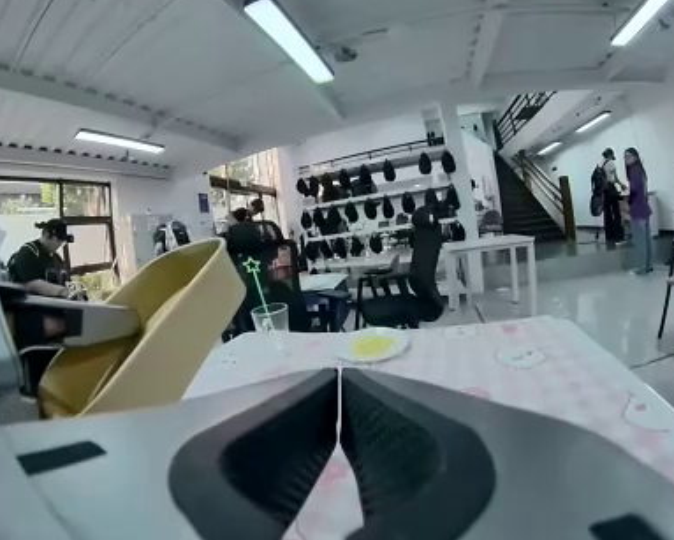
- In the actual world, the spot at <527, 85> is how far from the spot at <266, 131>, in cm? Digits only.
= 411.0
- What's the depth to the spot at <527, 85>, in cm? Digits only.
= 268.3
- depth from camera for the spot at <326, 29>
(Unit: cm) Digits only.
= 185.6
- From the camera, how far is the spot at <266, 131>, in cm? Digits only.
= 401.2
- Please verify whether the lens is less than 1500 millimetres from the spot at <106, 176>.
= No
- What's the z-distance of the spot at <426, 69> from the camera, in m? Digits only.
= 2.697
